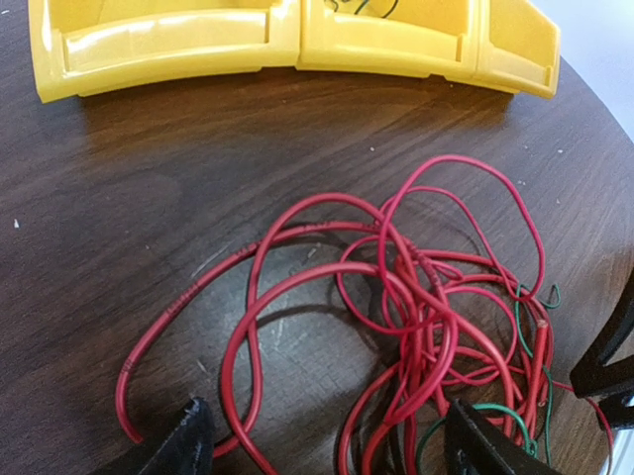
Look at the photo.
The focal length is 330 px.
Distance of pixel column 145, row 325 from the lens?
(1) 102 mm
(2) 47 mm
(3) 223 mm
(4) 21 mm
1
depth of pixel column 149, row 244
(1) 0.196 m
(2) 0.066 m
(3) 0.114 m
3
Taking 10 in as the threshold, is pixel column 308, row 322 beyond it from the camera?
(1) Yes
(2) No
2
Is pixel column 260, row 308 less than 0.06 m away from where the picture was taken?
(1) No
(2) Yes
1
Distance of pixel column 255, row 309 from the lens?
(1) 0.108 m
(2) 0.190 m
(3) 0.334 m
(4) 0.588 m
1
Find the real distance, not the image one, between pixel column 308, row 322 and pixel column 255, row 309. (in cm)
2.2 cm.
